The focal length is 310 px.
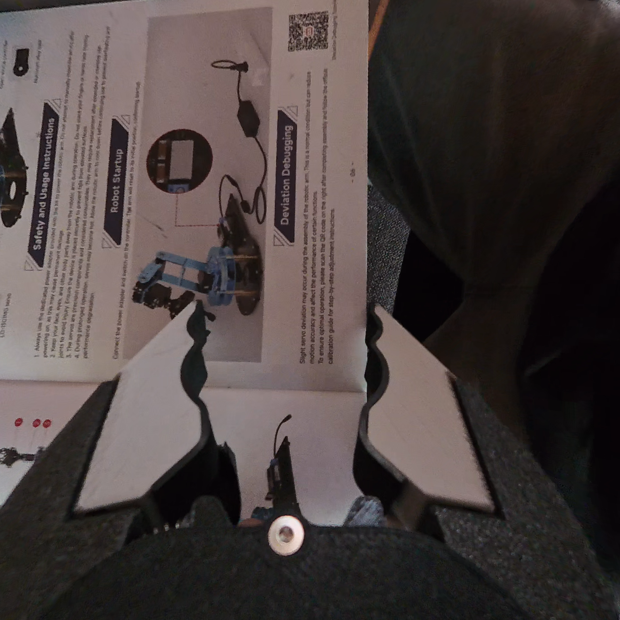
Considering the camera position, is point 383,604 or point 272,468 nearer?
point 383,604

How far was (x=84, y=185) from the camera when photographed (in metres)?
0.162

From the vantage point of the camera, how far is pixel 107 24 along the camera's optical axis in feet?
0.582

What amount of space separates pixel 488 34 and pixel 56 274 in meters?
0.359

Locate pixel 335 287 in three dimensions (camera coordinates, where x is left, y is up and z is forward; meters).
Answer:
(-0.012, 0.010, 0.149)

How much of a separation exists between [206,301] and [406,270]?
26.1 centimetres

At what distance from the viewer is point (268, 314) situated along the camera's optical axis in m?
0.148

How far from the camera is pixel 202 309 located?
0.445 ft

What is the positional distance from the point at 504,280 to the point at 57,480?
30.2cm

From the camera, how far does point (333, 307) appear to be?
0.484 feet

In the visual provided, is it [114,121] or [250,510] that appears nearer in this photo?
[250,510]

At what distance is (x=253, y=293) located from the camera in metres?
0.150

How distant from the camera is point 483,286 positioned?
277 mm

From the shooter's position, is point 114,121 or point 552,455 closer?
point 114,121

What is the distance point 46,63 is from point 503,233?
1.070ft

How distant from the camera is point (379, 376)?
98 millimetres

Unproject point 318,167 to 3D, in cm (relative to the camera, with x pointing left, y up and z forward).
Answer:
(-0.4, 6.9, 16.0)

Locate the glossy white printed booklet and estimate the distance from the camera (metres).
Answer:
(200, 163), 0.162 metres
